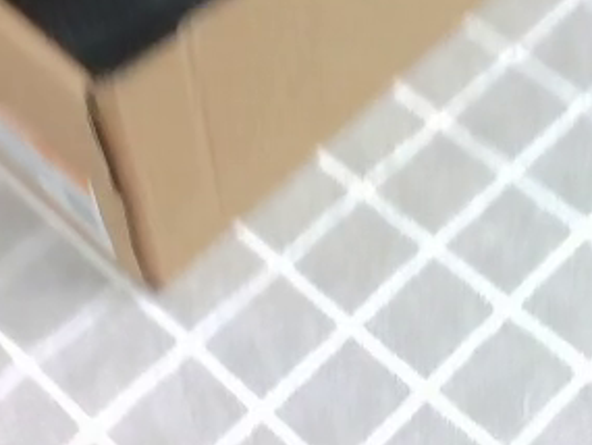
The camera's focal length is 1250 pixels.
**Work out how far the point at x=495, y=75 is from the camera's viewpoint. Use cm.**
about 53.5cm

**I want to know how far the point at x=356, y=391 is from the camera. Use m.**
about 0.460m

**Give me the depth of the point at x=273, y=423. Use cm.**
about 45.8cm

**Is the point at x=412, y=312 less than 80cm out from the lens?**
yes

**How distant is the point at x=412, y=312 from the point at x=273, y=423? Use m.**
about 0.068m

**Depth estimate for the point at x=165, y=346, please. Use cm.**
about 48.1cm

